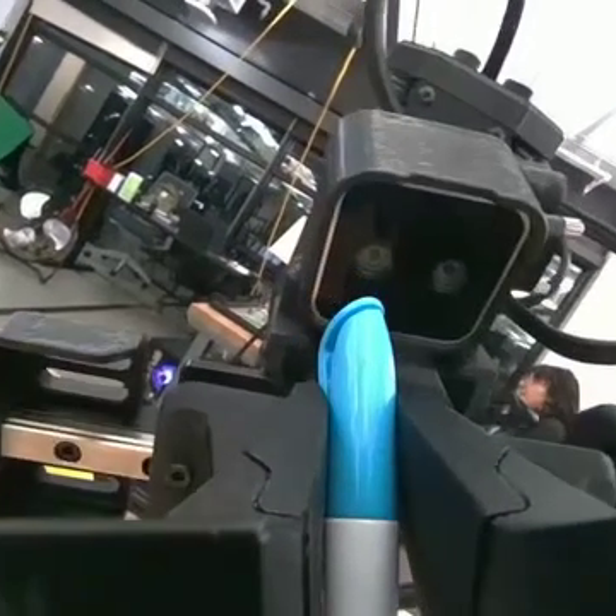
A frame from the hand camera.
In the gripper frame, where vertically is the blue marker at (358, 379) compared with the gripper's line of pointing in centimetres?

Up by 1.2 cm.

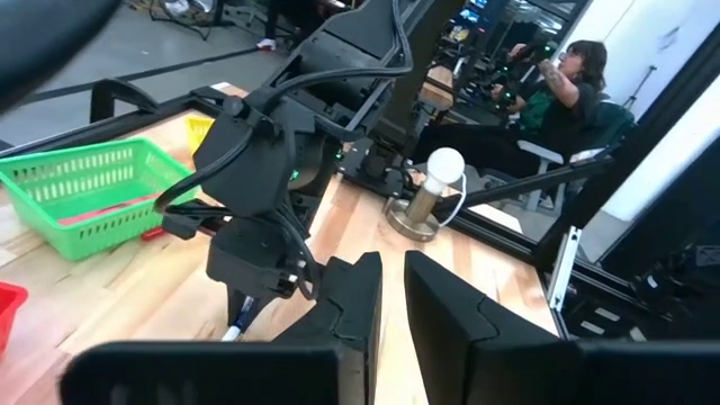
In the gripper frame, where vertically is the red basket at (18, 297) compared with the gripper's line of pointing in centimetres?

Down by 8.7 cm.

